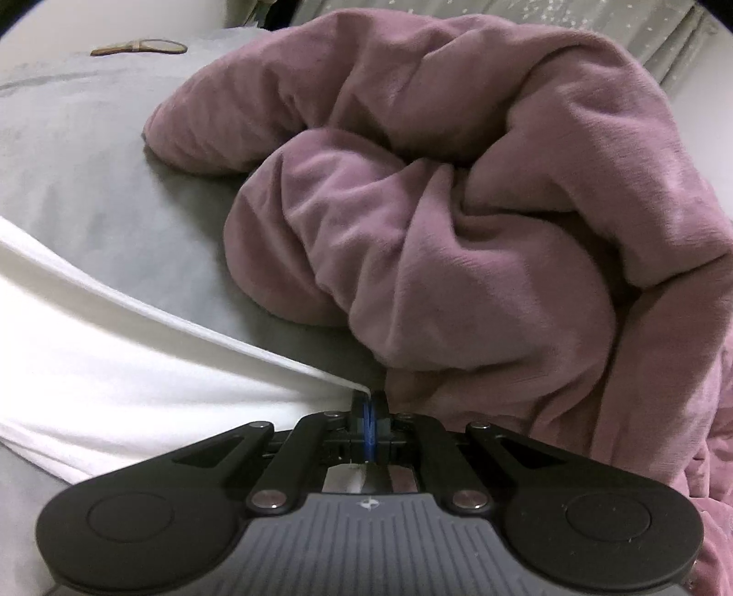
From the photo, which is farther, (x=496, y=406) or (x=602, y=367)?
(x=496, y=406)

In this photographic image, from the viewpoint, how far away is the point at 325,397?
0.192 meters

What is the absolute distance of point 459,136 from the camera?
0.441 feet

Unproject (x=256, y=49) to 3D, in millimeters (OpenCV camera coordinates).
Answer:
(-68, -162, 151)

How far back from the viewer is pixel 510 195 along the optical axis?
4.55 inches

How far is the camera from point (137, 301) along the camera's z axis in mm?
165

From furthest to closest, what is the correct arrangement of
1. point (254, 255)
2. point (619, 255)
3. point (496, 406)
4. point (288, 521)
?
1. point (254, 255)
2. point (496, 406)
3. point (619, 255)
4. point (288, 521)

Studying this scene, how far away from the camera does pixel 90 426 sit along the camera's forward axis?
114 millimetres

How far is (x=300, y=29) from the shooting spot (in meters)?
0.142

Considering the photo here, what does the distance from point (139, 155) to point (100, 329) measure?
206 mm

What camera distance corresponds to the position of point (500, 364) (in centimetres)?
12.4

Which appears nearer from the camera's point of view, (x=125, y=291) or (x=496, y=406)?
(x=496, y=406)

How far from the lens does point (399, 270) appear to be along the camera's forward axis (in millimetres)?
118

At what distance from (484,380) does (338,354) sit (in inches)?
4.29

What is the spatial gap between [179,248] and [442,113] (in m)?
0.187

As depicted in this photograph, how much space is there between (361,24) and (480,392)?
19.0cm

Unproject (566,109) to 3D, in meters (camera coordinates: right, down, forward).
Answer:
(0.063, -0.066, 0.081)
